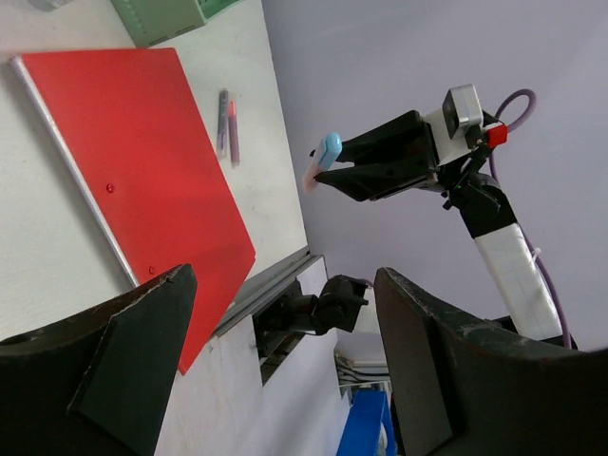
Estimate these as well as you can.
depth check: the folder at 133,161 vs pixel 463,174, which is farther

pixel 463,174

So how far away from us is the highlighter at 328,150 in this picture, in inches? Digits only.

14.3

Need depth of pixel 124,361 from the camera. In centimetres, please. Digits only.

9.2

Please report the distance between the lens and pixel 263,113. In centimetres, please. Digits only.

71.9

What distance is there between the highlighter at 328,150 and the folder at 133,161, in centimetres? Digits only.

19.1

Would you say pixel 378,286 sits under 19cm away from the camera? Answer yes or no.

yes

